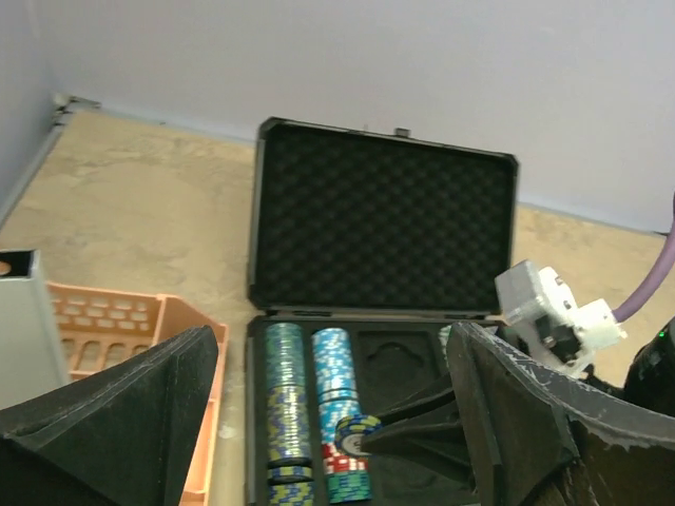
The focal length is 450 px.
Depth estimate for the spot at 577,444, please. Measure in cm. Seen from the camera, the spot at 577,444 lies at a depth of 6.8 cm.
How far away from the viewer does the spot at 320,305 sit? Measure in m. The distance between the lens and the spot at 320,305 is 0.517 m.
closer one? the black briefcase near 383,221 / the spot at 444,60 For the black briefcase near 383,221 versus the spot at 444,60, closer to the camera is the black briefcase near 383,221.
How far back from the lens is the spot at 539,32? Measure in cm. From where the picture was taken, the spot at 539,32 is about 61.3 cm away.
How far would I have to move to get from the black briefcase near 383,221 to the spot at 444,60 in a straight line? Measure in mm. The actual distance between the black briefcase near 383,221 and the spot at 444,60 is close to 280 mm.
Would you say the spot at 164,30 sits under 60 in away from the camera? Yes.
